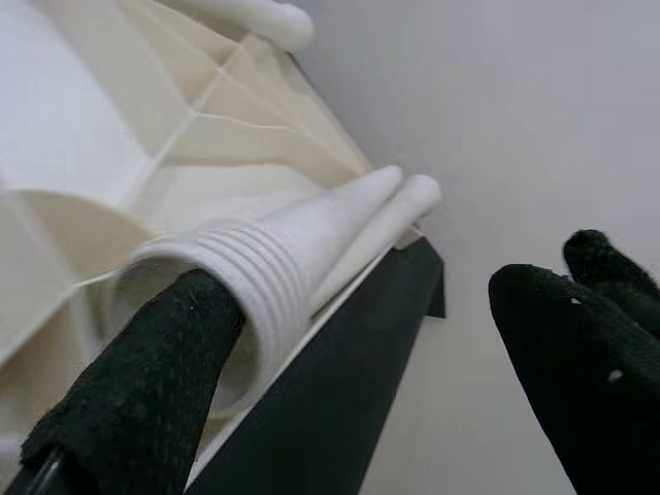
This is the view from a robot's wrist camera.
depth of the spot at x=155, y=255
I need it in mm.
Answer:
approx. 94 mm
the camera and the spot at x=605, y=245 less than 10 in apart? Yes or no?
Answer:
yes
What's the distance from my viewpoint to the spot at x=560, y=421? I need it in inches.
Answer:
approx. 2.9 in
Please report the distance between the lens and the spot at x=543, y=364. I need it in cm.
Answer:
approx. 8.1 cm
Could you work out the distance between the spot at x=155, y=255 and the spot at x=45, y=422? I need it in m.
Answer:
approx. 0.045 m
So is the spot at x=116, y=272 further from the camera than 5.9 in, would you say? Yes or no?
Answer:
no
